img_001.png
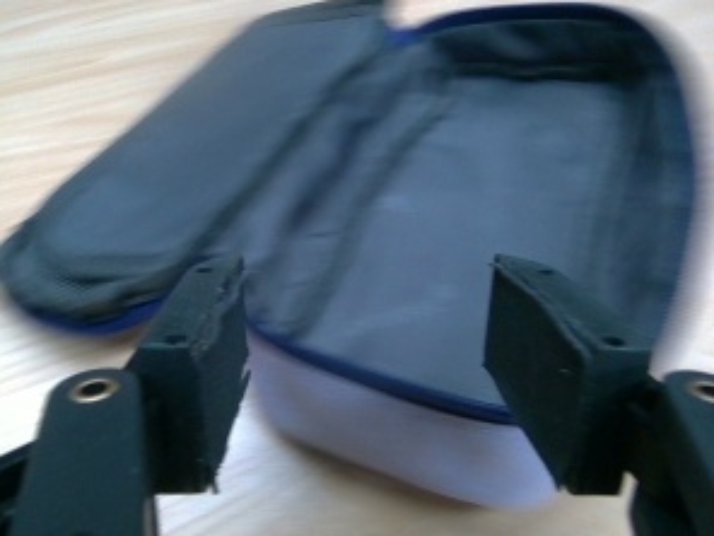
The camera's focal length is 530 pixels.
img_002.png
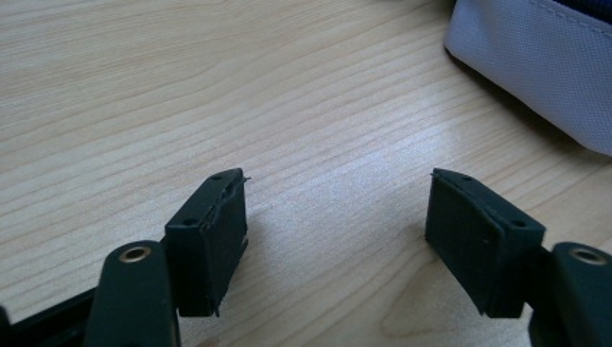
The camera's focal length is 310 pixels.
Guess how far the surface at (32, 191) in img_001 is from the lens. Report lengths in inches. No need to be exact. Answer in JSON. {"estimate_in": 9}
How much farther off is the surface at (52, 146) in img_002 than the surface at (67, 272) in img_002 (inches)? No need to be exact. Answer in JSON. {"estimate_in": 1}
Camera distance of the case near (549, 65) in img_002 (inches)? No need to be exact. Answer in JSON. {"estimate_in": 4}
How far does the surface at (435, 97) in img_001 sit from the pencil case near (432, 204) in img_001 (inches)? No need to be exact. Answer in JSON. {"estimate_in": 3}
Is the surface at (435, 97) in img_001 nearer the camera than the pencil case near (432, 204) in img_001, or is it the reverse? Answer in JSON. {"estimate": "pencil case near (432, 204) in img_001"}
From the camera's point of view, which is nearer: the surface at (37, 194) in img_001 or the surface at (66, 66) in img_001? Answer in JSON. {"estimate": "surface at (37, 194) in img_001"}
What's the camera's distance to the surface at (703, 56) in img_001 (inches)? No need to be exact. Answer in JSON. {"estimate_in": 13}
